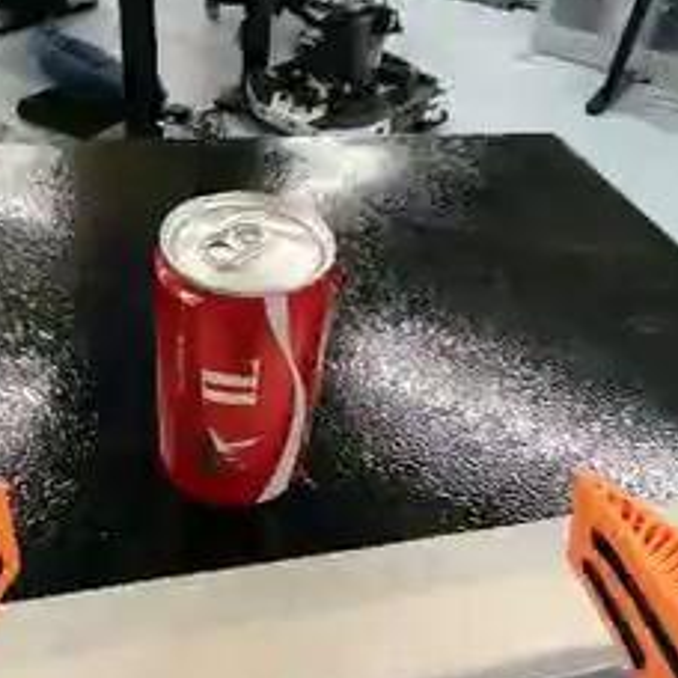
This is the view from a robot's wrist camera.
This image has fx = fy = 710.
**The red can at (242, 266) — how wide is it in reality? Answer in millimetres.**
Roughly 54 mm.

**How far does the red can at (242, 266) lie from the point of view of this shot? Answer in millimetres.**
Roughly 214 mm.

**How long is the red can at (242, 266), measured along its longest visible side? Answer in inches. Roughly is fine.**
Roughly 4 in.

